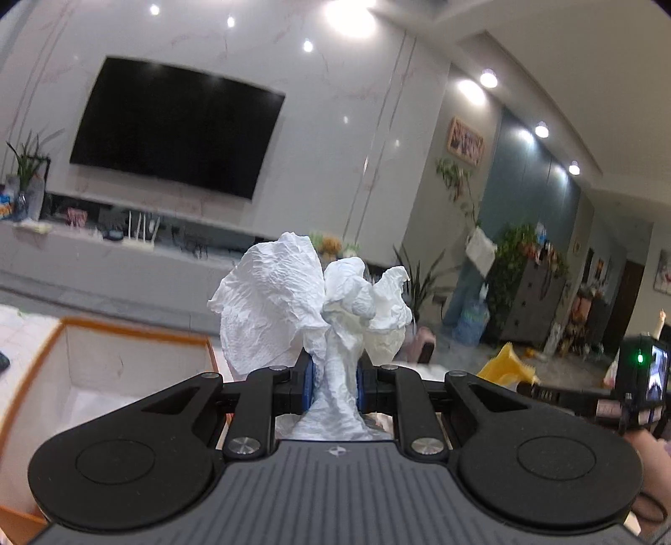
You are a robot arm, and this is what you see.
Question: Guess how far the spot at (495, 257) is from the lens. Measure in m.
Answer: I'd say 2.70 m.

Question: Guess how far the spot at (475, 150) is from the lens. Measure in m.
Answer: I'd say 2.42 m.

Question: Guess how far the spot at (602, 244) is from the lens. Measure in m.
Answer: I'd say 4.03 m.

Question: Guess how far the spot at (482, 324) is from the lens. Measure in m.
Answer: I'd say 2.65 m.

Question: Guess how far the spot at (574, 198) is from the lens. Measure in m.
Answer: I'd say 3.35 m.

Question: Guess how far the spot at (497, 189) is from the lens. Measure in m.
Answer: I'd say 2.64 m.

Question: I want to know how far the spot at (509, 96) is from the camera. Measure in m.
Answer: The spot at (509, 96) sits about 2.27 m away.

Question: Roughly how far is the spot at (574, 198) from the spot at (602, 244) in the actual scene? Measure in m.
Answer: Close to 1.60 m.

